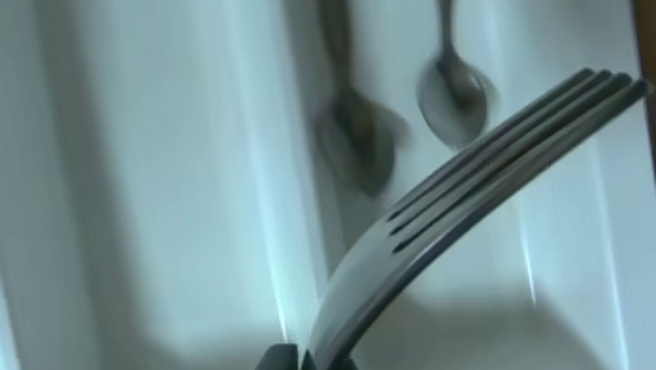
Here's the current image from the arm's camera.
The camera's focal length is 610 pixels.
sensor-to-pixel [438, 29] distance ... 25.0 centimeters
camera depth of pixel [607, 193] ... 21.4 centimeters
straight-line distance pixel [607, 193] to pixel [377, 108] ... 9.0 centimeters
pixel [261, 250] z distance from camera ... 24.7 centimeters
